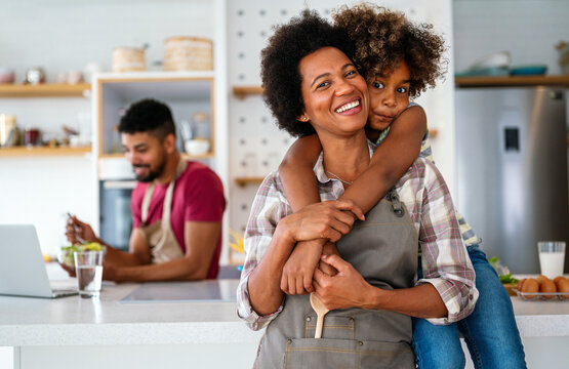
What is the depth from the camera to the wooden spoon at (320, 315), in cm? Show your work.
Edge pixels: (314, 293), (320, 338)
Physical span across the view ≈ 8.2 cm
Span in the image = sqrt((320 - 314)^2 + (338 - 293)^2) = 45 px
Focal length ≈ 620 px
Distance from the camera = focal length * physical span / span in the image = 620 * 8.2 / 45 = 113.0 cm
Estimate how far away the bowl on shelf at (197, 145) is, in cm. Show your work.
Edge pixels: (184, 146), (210, 146)
Physical span across the view ≈ 15.8 cm
Span in the image = 210 - 184 = 26 px
Distance from the camera = focal length * physical span / span in the image = 620 * 15.8 / 26 = 376.8 cm
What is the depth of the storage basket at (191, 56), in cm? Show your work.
Edge pixels: (163, 53), (213, 53)
Physical span across the view ≈ 31.0 cm
Span in the image = 213 - 163 = 50 px
Distance from the camera = focal length * physical span / span in the image = 620 * 31.0 / 50 = 384.4 cm
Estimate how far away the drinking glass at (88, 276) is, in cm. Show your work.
Edge pixels: (88, 251), (90, 296)
Physical span across the view ≈ 12.9 cm
Span in the image = sqrt((90 - 88)^2 + (296 - 251)^2) = 45 px
Distance from the camera = focal length * physical span / span in the image = 620 * 12.9 / 45 = 177.7 cm
